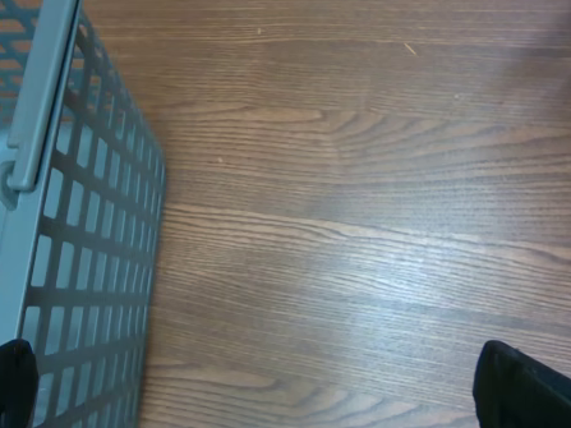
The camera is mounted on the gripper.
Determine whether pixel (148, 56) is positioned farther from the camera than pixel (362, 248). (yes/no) yes
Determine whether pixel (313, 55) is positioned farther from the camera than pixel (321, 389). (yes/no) yes
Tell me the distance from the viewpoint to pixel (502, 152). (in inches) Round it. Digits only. 17
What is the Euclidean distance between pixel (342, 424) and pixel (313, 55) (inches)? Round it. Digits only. 15
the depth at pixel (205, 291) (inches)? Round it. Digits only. 17
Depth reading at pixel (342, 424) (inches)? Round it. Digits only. 16
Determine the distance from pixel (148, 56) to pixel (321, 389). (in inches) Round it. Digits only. 17
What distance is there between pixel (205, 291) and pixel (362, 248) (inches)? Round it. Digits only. 7
